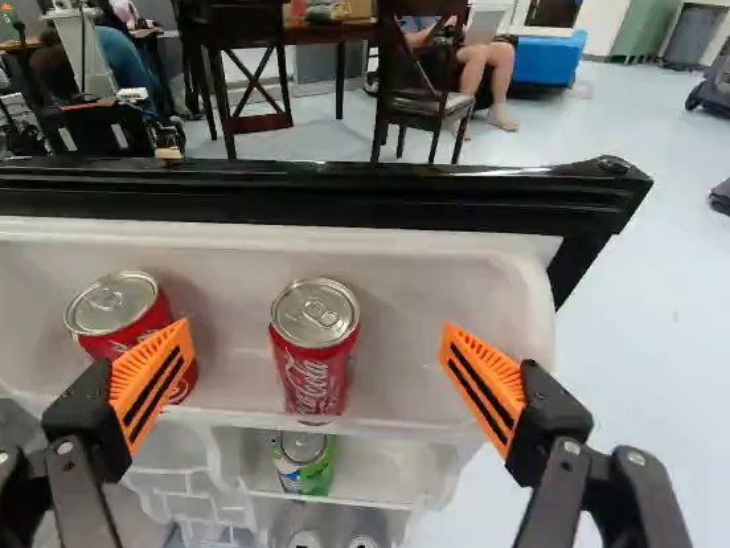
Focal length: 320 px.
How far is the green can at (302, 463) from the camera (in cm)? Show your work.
Actual span ≈ 5.7 cm
Edges: (273, 461), (333, 466)
Apparent span = √((333 - 273)² + (466 - 461)²) = 60 px
Distance from the camera = focal length · actual span / apparent span = 320 · 5.7 / 60 = 30.4 cm
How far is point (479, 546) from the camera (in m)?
0.637
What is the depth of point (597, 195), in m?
0.160
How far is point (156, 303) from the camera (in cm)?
20.0
